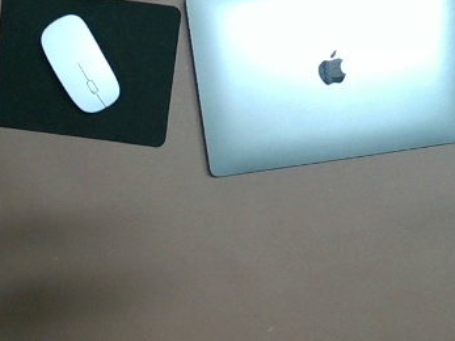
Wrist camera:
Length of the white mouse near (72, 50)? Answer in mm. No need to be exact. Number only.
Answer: 113
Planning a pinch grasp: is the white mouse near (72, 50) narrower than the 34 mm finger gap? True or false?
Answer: False
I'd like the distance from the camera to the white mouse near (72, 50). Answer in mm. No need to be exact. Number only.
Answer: 570
